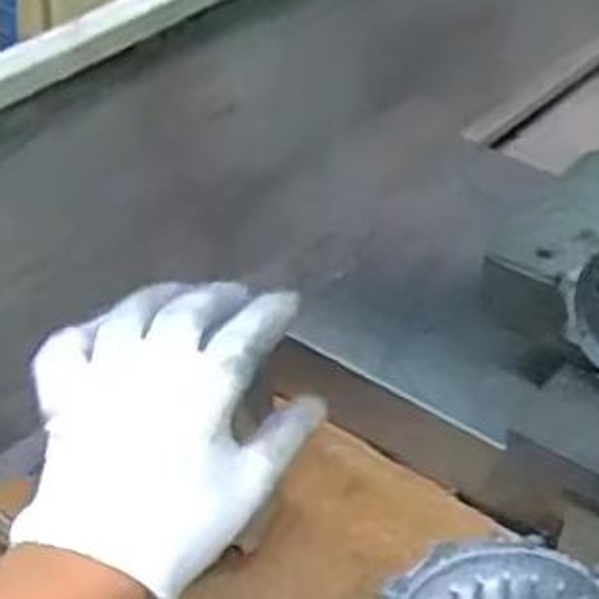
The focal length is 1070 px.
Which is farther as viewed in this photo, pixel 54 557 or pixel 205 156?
pixel 205 156

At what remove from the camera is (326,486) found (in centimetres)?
62.2

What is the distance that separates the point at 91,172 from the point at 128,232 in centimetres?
5.8

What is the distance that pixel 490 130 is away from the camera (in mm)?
958

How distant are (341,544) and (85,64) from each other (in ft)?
0.963

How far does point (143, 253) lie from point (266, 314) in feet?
0.779

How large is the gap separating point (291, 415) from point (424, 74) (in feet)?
1.540

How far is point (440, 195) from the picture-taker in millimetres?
757

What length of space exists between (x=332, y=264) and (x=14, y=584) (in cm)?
33.7

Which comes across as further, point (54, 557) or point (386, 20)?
point (386, 20)

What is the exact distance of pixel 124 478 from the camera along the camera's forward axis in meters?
0.442

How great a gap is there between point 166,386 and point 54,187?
0.200 meters

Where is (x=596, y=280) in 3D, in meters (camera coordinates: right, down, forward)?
(0.144, -0.009, 0.515)

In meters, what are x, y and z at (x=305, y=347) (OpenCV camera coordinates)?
(0.004, 0.029, 0.630)

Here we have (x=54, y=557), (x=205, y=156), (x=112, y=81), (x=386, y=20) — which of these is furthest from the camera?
(x=386, y=20)

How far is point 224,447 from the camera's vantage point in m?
0.446

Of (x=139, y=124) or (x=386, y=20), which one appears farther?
(x=386, y=20)

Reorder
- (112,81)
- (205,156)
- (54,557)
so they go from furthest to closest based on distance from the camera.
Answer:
(205,156) → (112,81) → (54,557)

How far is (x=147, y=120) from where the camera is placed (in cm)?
64.7

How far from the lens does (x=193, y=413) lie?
17.49 inches

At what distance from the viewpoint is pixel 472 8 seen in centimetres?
88.3

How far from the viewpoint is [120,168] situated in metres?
0.645

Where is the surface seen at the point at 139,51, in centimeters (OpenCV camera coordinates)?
(-8.9, -13.8, 61.5)
